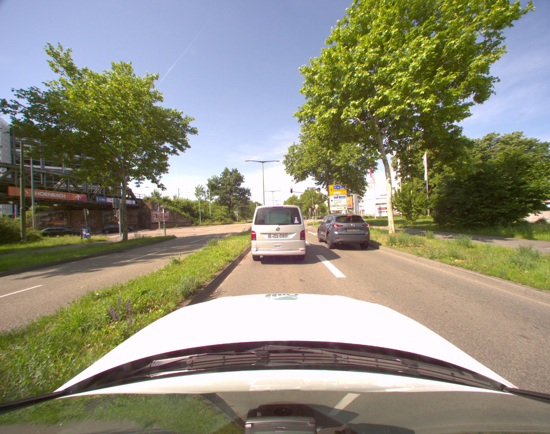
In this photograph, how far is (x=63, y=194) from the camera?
28.9 metres

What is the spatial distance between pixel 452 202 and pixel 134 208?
5299 cm

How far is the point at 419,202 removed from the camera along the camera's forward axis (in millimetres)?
22356

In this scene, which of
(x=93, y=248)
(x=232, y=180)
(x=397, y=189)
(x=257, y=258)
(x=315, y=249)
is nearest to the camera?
(x=257, y=258)

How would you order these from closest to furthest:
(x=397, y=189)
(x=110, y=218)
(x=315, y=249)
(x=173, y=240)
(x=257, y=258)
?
(x=257, y=258) < (x=315, y=249) < (x=173, y=240) < (x=397, y=189) < (x=110, y=218)

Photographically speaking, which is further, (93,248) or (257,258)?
(93,248)

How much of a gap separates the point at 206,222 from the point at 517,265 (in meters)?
54.1

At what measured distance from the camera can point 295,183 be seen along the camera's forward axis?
1019 inches

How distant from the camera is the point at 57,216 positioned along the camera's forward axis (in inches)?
1457

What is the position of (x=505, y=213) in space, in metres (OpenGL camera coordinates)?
(14.47, 0.17, -13.16)

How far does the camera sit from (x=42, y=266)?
8.15 metres

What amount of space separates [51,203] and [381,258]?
4785 centimetres

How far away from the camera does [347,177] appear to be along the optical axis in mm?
23699

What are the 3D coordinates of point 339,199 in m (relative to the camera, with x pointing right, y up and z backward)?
(6.87, 1.81, -23.29)

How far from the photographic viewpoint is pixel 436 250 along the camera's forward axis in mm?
7658

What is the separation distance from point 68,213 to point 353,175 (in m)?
49.4

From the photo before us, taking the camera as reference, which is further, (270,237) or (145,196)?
(145,196)

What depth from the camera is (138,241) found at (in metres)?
14.9

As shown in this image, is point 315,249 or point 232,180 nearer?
point 315,249

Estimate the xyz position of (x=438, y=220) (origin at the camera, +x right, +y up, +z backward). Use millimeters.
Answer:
(13621, -394, -17611)

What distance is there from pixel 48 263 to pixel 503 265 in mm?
15377

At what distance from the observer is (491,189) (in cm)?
1319

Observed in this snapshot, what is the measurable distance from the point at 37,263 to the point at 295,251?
10416mm
